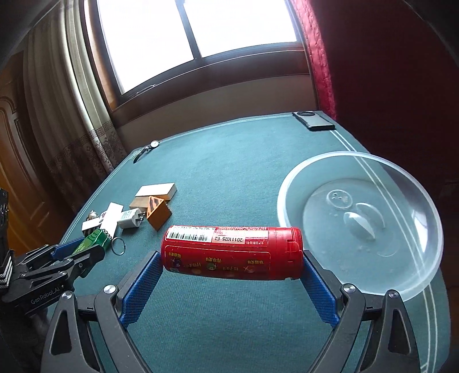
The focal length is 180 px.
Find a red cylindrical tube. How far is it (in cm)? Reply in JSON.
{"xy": [241, 253], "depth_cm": 9.8}
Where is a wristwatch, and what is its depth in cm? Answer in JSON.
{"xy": [155, 143], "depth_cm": 58.6}
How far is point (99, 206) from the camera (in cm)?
38.4
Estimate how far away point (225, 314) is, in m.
0.146
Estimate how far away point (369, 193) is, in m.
0.201
